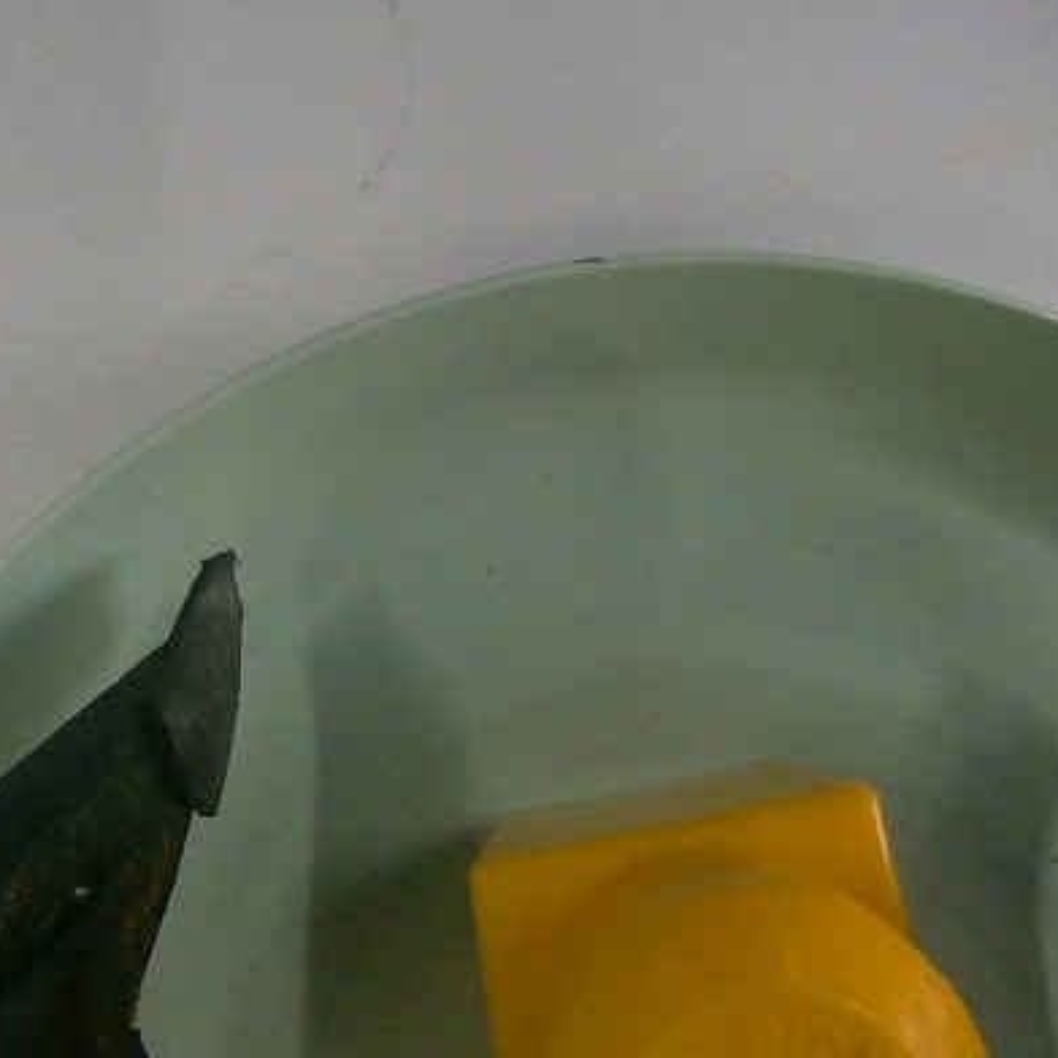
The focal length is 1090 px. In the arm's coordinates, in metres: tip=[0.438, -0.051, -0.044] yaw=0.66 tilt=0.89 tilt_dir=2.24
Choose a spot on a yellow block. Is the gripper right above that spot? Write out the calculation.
Yellow block: pixel (702, 926)
Going straight down, the gripper lands at: (658, 699)
Offset right in the image ≈ 0.000 m
Offset up in the image ≈ -0.021 m
Image right, in the arm's axes = (cos(yaw), sin(yaw)) = (cos(0.66), sin(0.66)) = (0.790, 0.613)
Image up, in the arm's axes = (-sin(yaw), cos(yaw)) = (-0.613, 0.790)
Move = offset right · image right + offset up · image up = 0.000 · (0.790, 0.613) + (-0.021) · (-0.613, 0.790) = (0.013, -0.017) m
New position = tip + move = (0.438, -0.051) + (0.013, -0.017) = (0.451, -0.068) m
Distance to move = √(0.013² + (-0.017)²) = 0.021 m
Lined up (within 0.02 m)? 0.021 ≥ 0.02, so no
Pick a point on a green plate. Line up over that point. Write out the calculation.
Green plate: pixel (634, 439)
Going straight down, the gripper lands at: (658, 699)
Offset right in the image ≈ -0.002 m
Offset up in the image ≈ 0.027 m
Image right, in the arm's axes = (cos(yaw), sin(yaw)) = (cos(0.66), sin(0.66)) = (0.790, 0.613)
Image up, in the arm's axes = (-sin(yaw), cos(yaw)) = (-0.613, 0.790)
Move = offset right · image right + offset up · image up = -0.002 · (0.790, 0.613) + 0.027 · (-0.613, 0.790) = (-0.018, 0.020) m
New position = tip + move = (0.438, -0.051) + (-0.018, 0.020) = (0.420, -0.031) m
Distance to move = √((-0.018)² + 0.020²) = 0.027 m
Lined up already (within 0.02 m)? 0.027 ≥ 0.02, so no
